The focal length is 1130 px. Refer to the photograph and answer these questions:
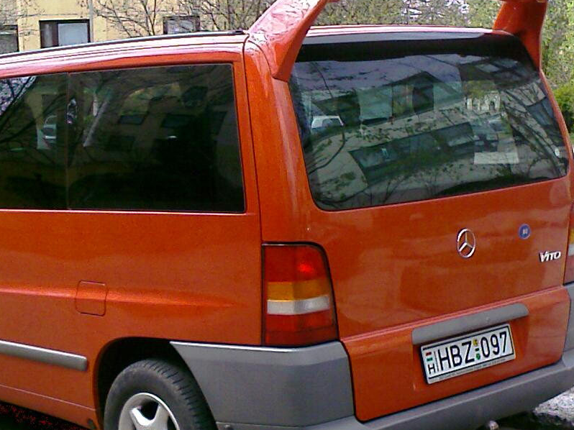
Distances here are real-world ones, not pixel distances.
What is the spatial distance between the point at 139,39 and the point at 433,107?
130cm

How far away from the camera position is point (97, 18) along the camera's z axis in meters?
48.0

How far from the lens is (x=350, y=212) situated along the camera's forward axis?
14.1 ft

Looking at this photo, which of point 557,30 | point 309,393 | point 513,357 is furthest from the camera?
point 557,30

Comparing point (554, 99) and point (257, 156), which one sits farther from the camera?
point (554, 99)

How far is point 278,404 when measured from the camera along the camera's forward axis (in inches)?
164

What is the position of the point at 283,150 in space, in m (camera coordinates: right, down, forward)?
(-0.01, -0.24, 4.19)

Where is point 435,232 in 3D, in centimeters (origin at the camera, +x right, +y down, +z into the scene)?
(59, 7, 458)

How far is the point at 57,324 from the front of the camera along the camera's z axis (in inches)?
199

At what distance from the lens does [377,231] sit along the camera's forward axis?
438 centimetres

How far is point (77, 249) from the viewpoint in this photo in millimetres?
4921

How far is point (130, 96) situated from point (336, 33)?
0.92 m

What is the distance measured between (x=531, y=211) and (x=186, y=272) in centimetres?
157

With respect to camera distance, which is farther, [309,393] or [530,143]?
[530,143]

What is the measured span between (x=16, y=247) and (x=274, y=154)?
165 centimetres

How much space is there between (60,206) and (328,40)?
1452 millimetres

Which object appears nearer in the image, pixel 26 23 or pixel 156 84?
pixel 156 84

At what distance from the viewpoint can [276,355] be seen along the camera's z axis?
4172 mm

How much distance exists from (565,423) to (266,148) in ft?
8.34

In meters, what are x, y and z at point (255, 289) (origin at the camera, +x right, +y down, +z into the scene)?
(-0.12, 0.28, 4.22)

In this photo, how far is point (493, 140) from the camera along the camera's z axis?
4.92 m

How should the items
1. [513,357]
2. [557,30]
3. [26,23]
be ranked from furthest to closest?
[557,30], [26,23], [513,357]

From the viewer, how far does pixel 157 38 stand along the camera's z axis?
474cm
